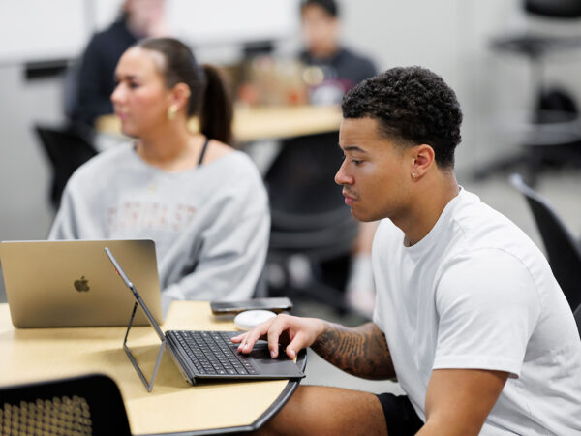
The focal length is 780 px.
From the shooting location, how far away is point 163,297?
2002 millimetres

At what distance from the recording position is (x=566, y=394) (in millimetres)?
1373

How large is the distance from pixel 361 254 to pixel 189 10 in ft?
6.13

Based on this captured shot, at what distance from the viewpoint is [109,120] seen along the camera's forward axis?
3812 millimetres

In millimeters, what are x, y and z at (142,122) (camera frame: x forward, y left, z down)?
(2252, 425, -274)

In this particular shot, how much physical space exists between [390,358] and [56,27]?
10.1 feet

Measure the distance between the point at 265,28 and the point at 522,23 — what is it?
2.01m

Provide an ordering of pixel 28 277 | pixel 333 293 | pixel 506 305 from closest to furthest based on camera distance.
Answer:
pixel 506 305 → pixel 28 277 → pixel 333 293

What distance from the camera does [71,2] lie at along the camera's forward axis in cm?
409

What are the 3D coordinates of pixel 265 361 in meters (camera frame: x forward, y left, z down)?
(1.44, 0.05, 0.27)

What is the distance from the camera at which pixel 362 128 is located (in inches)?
55.2

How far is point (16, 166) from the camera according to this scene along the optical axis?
4.16 meters

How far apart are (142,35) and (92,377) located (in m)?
3.31

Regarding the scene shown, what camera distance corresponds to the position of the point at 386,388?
265cm

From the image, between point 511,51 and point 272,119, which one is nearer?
point 272,119

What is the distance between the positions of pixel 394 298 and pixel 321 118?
8.05 ft

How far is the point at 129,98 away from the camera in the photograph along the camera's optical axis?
2.26m

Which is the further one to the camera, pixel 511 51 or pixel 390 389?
pixel 511 51

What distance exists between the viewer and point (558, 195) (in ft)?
17.4

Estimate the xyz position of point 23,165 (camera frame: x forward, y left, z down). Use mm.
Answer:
(4191, 1429, -283)

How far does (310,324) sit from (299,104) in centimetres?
279

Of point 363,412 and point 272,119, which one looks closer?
point 363,412

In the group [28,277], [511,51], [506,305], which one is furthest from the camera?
[511,51]
